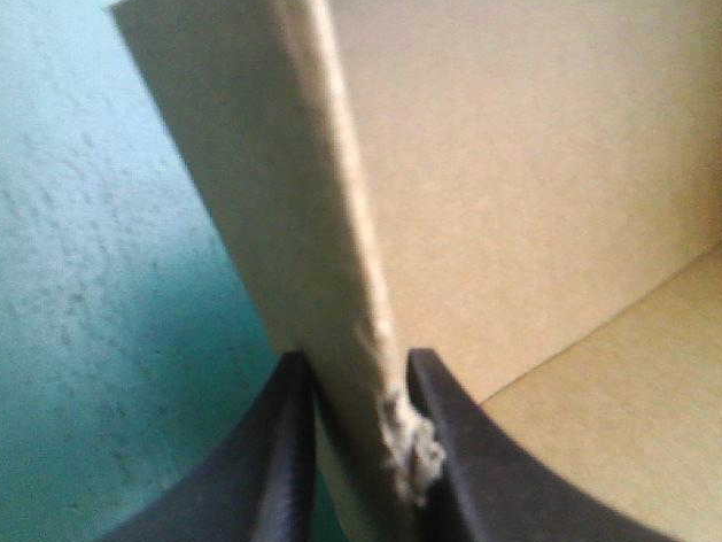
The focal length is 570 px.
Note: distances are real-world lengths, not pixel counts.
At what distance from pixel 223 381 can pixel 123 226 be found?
98 millimetres

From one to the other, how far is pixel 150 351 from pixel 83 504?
2.91 inches

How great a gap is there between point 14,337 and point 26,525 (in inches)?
3.32

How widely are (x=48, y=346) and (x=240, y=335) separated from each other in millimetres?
92

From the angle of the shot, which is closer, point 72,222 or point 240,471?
point 240,471

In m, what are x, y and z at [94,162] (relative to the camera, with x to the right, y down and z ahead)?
(-0.142, -0.058, 0.302)

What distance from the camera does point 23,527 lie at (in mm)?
258

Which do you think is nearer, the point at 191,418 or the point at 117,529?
the point at 117,529

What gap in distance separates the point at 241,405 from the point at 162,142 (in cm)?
15.4

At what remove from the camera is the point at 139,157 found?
0.312 metres

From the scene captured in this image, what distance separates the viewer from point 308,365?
0.379 feet

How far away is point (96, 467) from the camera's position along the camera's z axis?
0.899ft

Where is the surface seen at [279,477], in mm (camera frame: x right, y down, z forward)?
(-11, 27, 76)

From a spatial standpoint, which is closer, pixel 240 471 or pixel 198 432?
pixel 240 471

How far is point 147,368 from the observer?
0.292 m

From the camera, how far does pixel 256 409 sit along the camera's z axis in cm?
9.4

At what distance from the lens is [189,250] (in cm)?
31.3

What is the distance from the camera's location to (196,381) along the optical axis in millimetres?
301

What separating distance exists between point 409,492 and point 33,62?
309 millimetres

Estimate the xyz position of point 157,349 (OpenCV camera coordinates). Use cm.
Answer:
(-10.5, 4.1, 29.6)

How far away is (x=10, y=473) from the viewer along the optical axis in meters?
0.260
